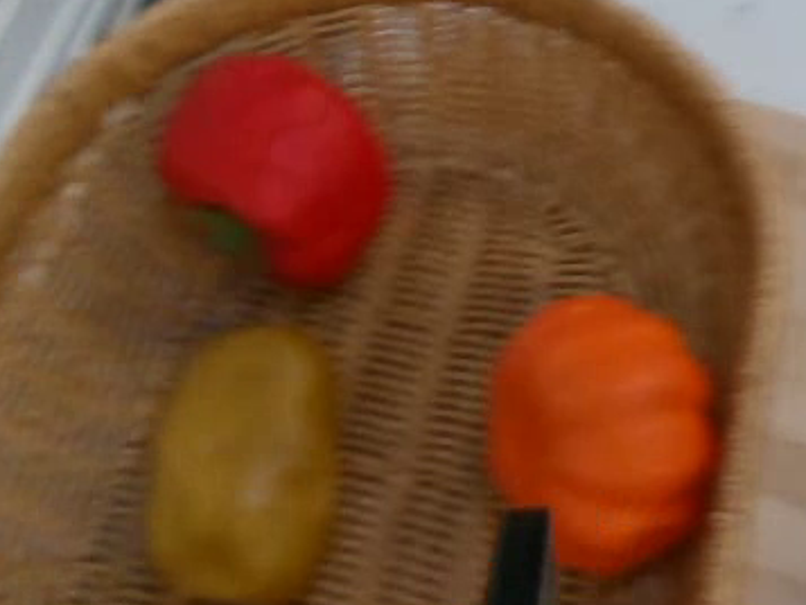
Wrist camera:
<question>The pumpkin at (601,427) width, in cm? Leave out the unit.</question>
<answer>7</answer>
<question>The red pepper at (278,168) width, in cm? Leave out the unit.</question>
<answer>8</answer>
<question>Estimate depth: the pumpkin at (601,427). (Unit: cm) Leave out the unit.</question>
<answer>38</answer>
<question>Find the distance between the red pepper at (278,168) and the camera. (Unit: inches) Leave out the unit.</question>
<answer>18</answer>
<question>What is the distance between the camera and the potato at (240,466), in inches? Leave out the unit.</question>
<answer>16</answer>
